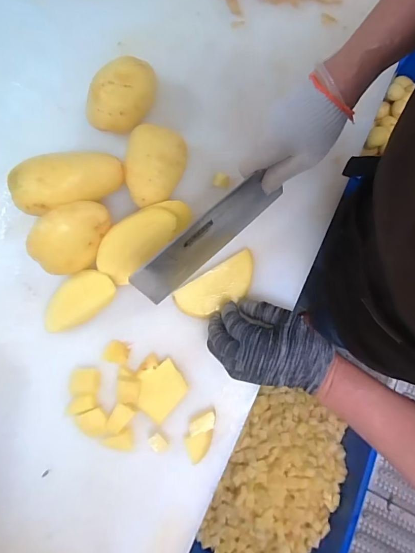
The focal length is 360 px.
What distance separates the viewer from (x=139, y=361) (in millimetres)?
464

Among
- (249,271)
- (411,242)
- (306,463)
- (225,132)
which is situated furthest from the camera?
(306,463)

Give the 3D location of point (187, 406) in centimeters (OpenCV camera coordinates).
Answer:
(-2.0, 13.9, 46.2)

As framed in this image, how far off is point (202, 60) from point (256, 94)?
0.109m

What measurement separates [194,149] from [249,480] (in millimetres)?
955

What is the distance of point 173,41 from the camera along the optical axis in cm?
53.1

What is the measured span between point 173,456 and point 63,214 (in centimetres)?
30.6

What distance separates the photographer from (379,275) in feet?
1.427

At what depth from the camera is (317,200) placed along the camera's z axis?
455 millimetres

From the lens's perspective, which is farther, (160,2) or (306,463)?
(306,463)

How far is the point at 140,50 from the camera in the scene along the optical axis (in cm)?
52.4

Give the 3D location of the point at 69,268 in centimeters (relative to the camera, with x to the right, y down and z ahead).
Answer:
(-16.2, -1.9, 45.1)

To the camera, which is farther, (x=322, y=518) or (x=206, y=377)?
(x=322, y=518)

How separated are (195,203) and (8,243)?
25.5 centimetres

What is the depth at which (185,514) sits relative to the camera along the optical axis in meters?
0.465

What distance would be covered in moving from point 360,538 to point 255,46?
1.461 m

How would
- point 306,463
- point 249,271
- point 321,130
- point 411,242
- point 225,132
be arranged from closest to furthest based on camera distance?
1. point 411,242
2. point 321,130
3. point 249,271
4. point 225,132
5. point 306,463

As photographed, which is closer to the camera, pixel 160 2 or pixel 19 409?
pixel 19 409

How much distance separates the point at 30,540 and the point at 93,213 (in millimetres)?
351

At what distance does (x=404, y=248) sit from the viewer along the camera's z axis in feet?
0.897

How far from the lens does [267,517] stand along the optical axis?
1148 mm

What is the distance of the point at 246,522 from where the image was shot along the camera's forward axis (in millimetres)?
1179

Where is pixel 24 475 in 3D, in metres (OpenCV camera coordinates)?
(-0.199, 0.206, 0.471)
